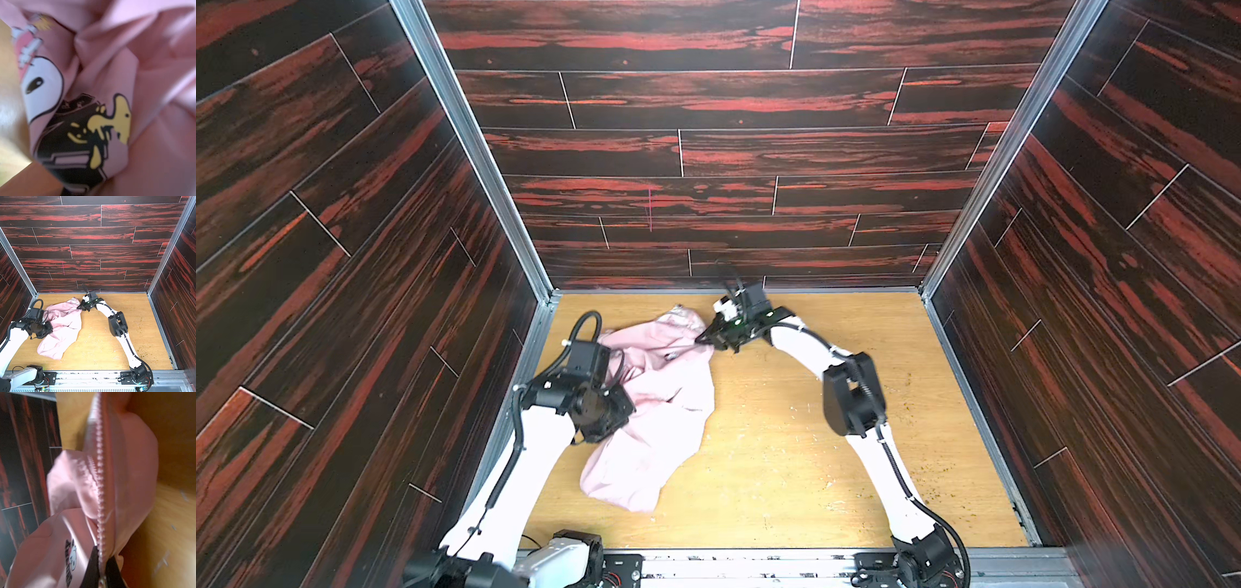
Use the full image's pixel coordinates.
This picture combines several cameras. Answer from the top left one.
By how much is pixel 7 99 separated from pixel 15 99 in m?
0.01

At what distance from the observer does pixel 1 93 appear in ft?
0.56

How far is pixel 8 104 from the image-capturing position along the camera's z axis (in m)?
0.18

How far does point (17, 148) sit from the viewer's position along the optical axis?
0.659ft

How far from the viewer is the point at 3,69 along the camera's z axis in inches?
6.51

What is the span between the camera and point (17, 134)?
0.644ft

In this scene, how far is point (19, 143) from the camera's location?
201mm

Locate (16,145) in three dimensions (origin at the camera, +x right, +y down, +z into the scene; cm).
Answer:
(-16.7, 9.1, 19.8)

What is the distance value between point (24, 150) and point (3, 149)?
0.04 metres

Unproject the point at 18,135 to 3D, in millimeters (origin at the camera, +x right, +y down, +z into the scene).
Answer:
(-160, 71, 197)

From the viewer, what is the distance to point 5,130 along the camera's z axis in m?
0.18

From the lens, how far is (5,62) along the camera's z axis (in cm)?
16.5

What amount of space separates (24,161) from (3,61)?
0.632ft
